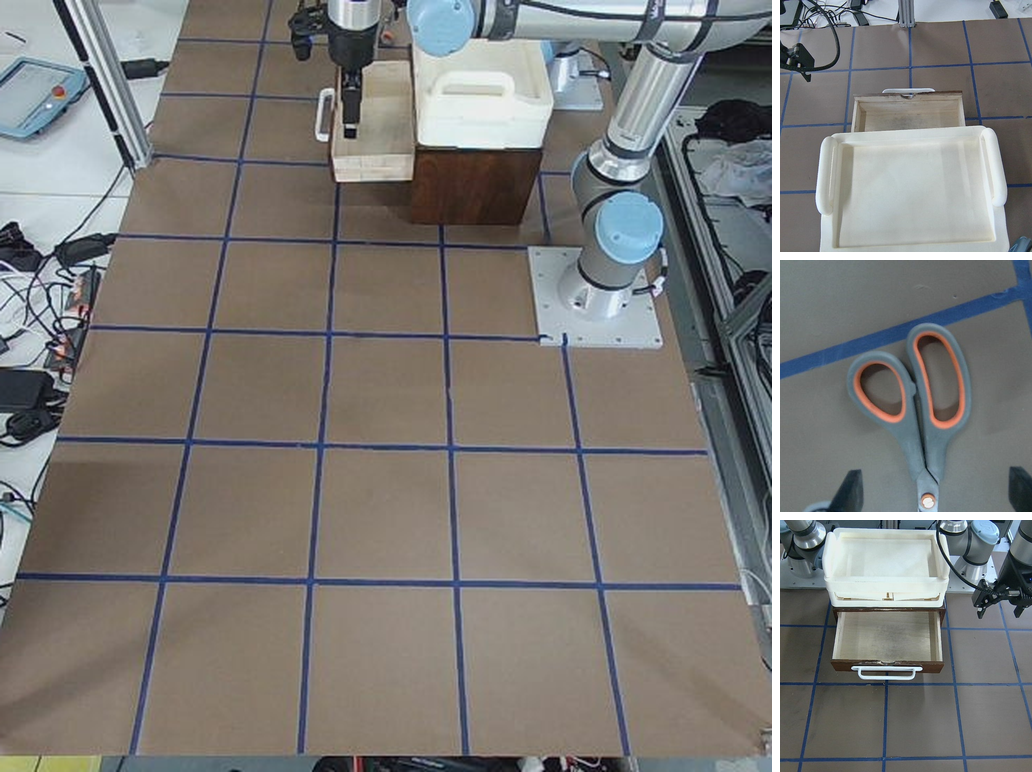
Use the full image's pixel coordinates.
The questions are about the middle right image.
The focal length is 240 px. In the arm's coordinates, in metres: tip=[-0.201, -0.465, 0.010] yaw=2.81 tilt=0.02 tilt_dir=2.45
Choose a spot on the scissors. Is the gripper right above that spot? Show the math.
Scissors: pixel (918, 427)
Going straight down, the gripper lands at: (933, 469)
Offset right in the picture ≈ -0.009 m
Offset up in the picture ≈ 0.030 m
Picture right, in the arm's axes = (cos(yaw), sin(yaw)) = (cos(2.81), sin(2.81)) = (-0.946, 0.326)
Picture up, in the arm's axes = (-sin(yaw), cos(yaw)) = (-0.326, -0.946)
Move = offset right * picture right + offset up * picture up = -0.009 * (-0.946, 0.326) + 0.030 * (-0.326, -0.946) = (-0.001, -0.031) m
Goal = tip + move = (-0.201, -0.465) + (-0.001, -0.031) = (-0.202, -0.496) m
Length of the move = sqrt((-0.001)^2 + (-0.031)^2) = 0.031 m
Lined up (within 0.02 m)? 0.031 >= 0.02, so no
